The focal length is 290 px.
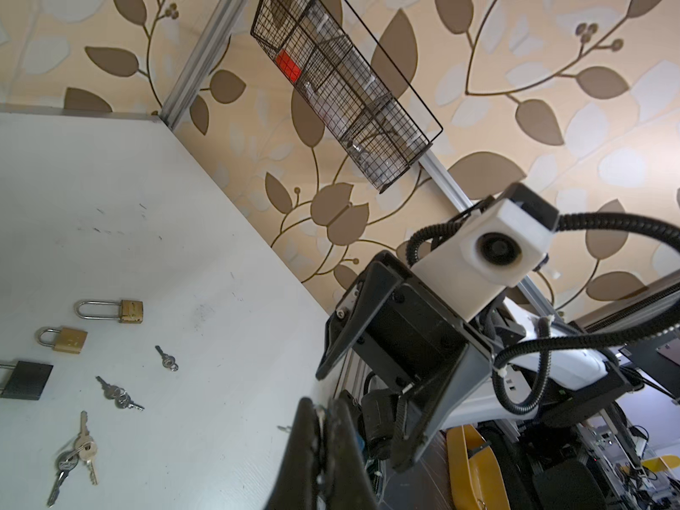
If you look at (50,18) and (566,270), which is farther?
(566,270)

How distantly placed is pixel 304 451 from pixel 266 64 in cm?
75.7

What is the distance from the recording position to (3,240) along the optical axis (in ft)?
1.039

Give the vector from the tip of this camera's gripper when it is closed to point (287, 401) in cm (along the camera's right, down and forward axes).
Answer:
(-8.8, 19.1, 40.4)

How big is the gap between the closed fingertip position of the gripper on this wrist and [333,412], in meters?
0.012

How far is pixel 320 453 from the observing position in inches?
2.98

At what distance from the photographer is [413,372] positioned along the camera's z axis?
0.684ft

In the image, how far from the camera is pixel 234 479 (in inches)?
14.43

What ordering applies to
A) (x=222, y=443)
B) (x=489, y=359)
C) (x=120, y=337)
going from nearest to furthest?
1. (x=489, y=359)
2. (x=120, y=337)
3. (x=222, y=443)

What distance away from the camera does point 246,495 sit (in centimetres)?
36.7

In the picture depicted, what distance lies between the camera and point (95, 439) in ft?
0.941

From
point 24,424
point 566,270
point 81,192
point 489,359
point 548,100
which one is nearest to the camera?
point 489,359

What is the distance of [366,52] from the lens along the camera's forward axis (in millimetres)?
584

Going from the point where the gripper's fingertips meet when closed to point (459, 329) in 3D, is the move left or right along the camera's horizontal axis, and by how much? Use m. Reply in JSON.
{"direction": "right", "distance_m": 0.081}

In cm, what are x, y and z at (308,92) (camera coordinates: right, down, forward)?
(-6.0, -28.2, 52.2)

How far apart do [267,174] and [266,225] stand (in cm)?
13.0

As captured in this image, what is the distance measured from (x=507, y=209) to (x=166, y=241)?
1.719ft

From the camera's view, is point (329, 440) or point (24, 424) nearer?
point (329, 440)

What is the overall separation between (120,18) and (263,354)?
0.603 m

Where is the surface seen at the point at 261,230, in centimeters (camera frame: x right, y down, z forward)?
(-22.4, -6.6, 79.2)

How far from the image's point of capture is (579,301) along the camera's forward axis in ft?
2.183

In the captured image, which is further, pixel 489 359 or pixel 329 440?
pixel 489 359

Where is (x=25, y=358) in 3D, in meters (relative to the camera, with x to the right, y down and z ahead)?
(-0.330, 0.102, 0.279)

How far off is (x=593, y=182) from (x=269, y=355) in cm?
70.3

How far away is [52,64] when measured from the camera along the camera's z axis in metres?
0.436

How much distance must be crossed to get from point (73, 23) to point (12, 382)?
493 mm

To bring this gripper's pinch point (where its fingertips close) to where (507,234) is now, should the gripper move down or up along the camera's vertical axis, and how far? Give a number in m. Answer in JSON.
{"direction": "up", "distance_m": 0.061}
